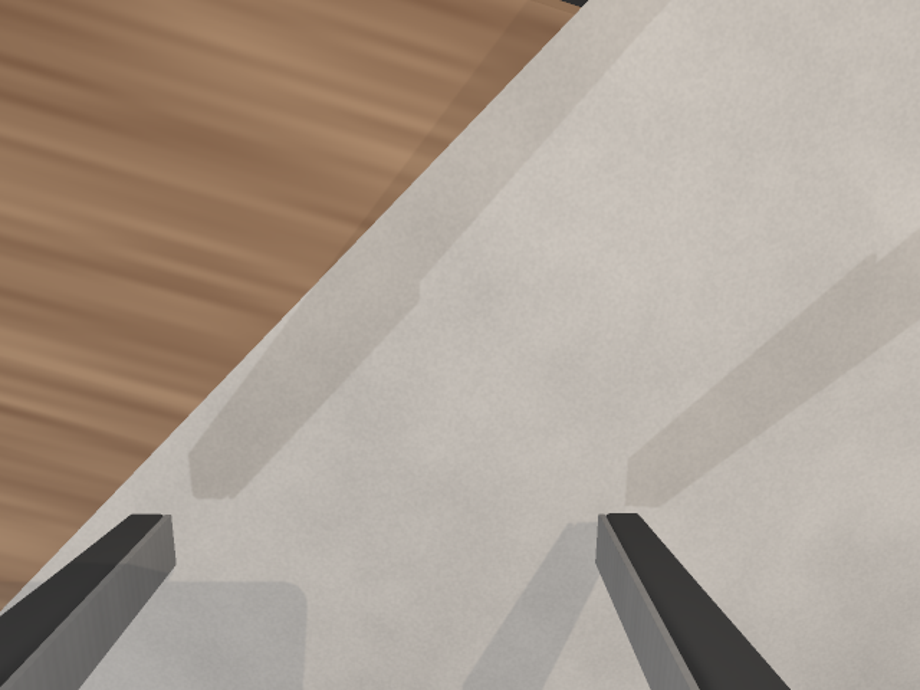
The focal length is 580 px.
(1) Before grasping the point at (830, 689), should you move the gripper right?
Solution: yep
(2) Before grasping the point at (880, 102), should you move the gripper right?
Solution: yep
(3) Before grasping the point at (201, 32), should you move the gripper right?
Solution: nope
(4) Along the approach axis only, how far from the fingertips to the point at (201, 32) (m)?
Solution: 0.008 metres
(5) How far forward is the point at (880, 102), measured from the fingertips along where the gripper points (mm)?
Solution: 6 millimetres
